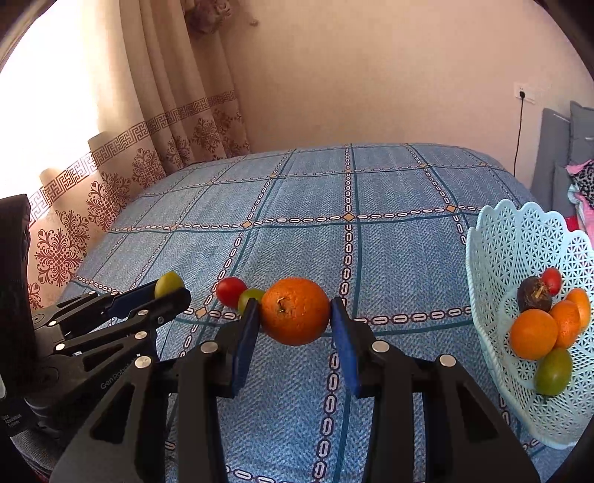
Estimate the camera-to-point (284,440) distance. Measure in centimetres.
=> It's 10.8 cm away.
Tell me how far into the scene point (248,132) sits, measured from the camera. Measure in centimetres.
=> Somewhere near 108.6 cm.
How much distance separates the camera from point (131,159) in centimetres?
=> It's 49.5 cm away.
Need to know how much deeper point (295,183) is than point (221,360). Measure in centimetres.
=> Close to 26.6 cm.
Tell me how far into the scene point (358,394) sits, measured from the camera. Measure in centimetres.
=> That's 6.4 cm.
